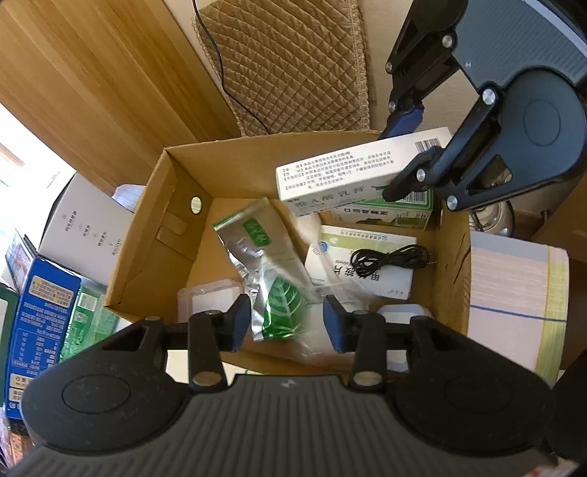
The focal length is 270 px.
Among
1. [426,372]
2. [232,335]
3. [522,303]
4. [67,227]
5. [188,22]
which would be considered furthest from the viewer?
[188,22]

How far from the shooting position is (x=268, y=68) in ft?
2.050

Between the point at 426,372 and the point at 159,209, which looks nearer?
the point at 426,372

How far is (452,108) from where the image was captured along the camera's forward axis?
0.610m

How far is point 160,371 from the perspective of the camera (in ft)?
0.202

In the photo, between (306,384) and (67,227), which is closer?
(306,384)

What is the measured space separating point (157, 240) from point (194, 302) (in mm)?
95

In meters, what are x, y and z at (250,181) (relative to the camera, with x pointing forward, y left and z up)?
(0.348, 0.057, 0.079)

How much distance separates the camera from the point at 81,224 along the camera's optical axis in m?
0.338

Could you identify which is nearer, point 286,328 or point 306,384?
point 306,384

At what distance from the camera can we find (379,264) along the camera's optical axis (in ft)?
0.904

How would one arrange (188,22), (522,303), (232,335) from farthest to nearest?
(188,22)
(522,303)
(232,335)

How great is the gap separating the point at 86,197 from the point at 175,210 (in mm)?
169

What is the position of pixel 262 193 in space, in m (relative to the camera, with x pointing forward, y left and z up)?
(0.367, 0.043, 0.066)

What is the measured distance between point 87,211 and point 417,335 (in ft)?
1.503

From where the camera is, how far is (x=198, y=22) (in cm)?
51.9

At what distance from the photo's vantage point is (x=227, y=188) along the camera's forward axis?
1.239 ft

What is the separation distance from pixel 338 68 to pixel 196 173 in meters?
0.453

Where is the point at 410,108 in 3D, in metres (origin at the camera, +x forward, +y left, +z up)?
(0.163, -0.079, 0.092)

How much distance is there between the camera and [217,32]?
1.795 feet

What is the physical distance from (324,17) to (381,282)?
0.556m

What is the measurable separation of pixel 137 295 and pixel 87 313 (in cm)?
15.1

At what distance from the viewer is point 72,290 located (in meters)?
0.319
